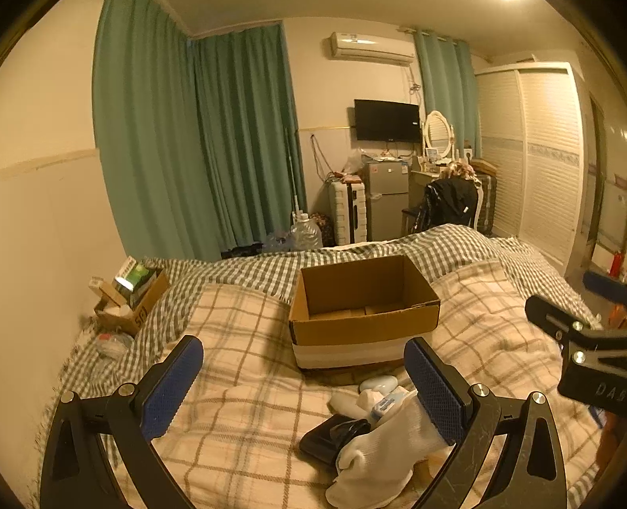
Between pixel (208, 233) and pixel (191, 203), the object deeper in the scene is pixel (208, 233).
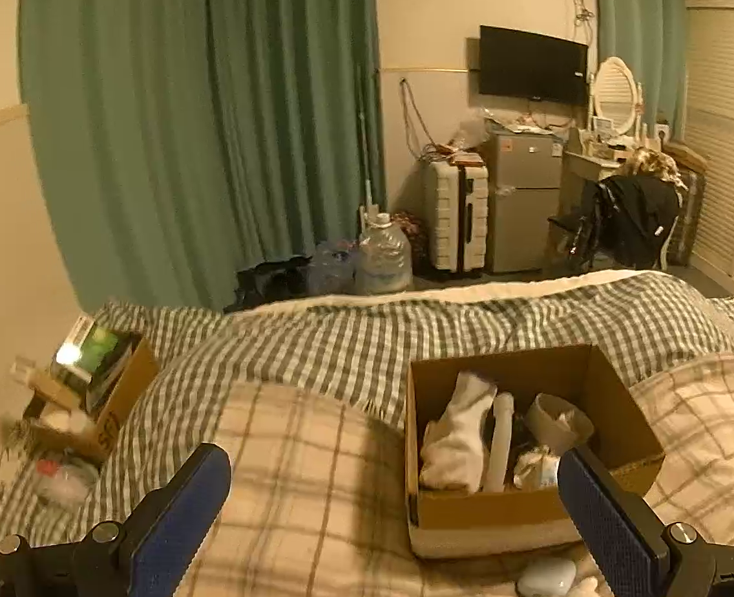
Between pixel (144, 521) and pixel (501, 296), the object deeper in the scene is pixel (501, 296).
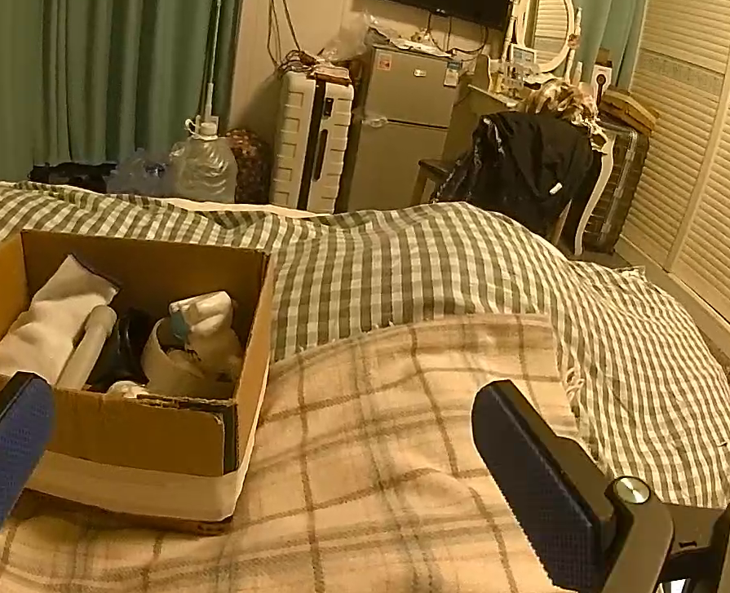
Between pixel (358, 76) and pixel (195, 316), the object deeper in the scene is pixel (358, 76).
